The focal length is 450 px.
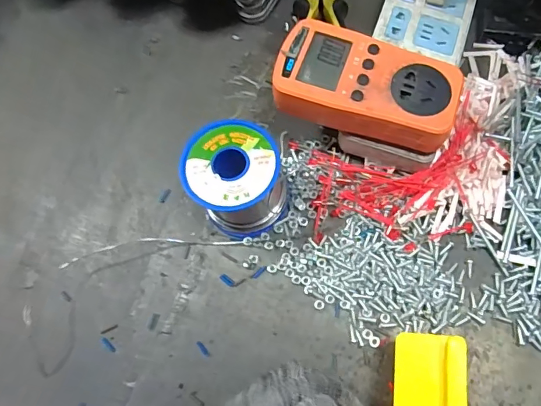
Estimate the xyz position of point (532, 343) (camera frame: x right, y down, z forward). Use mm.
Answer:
(186, 100, 294)

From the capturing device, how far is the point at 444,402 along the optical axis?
248 mm

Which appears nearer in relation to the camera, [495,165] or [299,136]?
[495,165]

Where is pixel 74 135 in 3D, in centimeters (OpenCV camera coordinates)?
(-16.1, -5.8, 41.5)

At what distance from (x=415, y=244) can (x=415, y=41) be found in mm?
169

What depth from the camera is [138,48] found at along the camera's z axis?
43.2 cm

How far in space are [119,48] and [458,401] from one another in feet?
1.309

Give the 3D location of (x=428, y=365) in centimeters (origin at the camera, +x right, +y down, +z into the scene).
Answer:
(9.4, 9.6, 25.6)

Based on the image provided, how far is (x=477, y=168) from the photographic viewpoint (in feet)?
1.075

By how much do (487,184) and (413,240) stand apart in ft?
0.240

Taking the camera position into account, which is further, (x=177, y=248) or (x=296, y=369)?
(x=177, y=248)

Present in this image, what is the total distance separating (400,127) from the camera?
0.297 metres

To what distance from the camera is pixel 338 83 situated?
1.000ft

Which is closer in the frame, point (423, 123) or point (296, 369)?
point (296, 369)

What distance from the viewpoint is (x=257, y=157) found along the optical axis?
31.1 cm

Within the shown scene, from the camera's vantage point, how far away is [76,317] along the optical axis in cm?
35.6

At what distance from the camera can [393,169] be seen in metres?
0.346

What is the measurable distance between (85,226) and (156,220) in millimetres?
54

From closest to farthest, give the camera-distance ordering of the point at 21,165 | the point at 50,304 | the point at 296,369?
1. the point at 296,369
2. the point at 50,304
3. the point at 21,165

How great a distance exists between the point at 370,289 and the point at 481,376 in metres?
0.097

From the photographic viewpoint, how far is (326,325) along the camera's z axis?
0.323 meters

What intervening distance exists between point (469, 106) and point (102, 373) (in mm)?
340

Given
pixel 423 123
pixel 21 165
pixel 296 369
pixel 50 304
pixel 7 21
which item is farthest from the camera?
pixel 7 21
